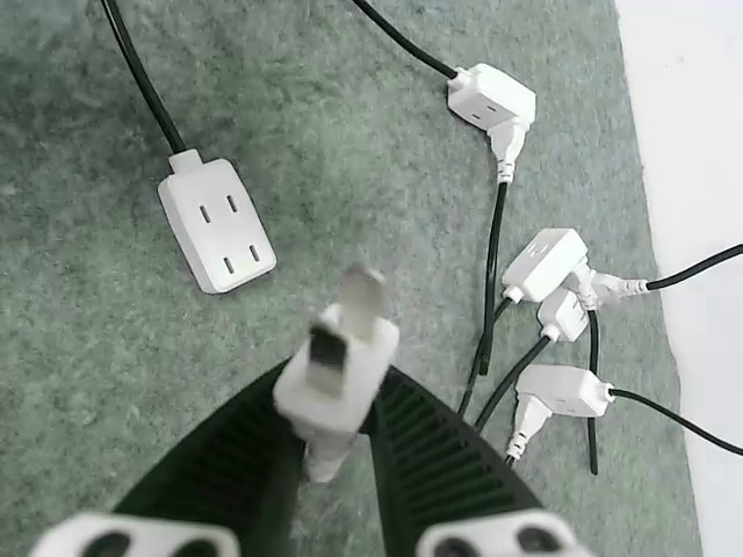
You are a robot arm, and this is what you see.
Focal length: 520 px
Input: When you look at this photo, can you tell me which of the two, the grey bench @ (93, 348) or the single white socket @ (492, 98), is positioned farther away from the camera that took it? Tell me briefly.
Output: Farther: the single white socket
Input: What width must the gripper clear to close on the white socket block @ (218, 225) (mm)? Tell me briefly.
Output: 33 mm, roughly.
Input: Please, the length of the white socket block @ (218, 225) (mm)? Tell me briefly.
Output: Roughly 58 mm at its longest.
